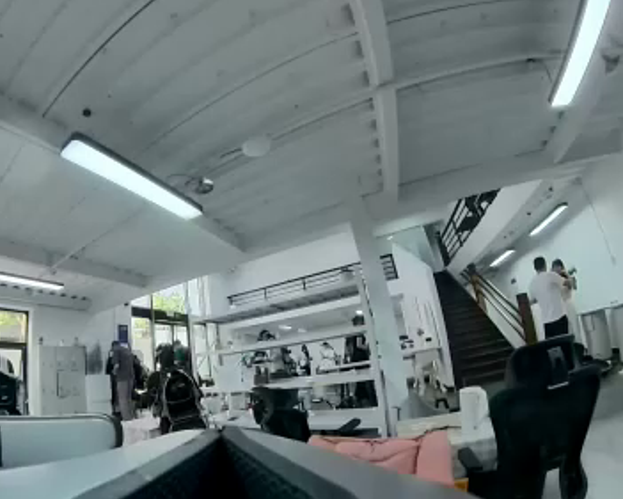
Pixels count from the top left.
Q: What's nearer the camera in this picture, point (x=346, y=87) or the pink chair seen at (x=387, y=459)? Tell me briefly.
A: The pink chair seen at (x=387, y=459) is in front.
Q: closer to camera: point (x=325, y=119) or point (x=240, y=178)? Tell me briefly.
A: Point (x=325, y=119) is nearer the lens.
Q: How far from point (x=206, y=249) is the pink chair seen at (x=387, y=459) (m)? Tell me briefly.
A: ~3.25 metres
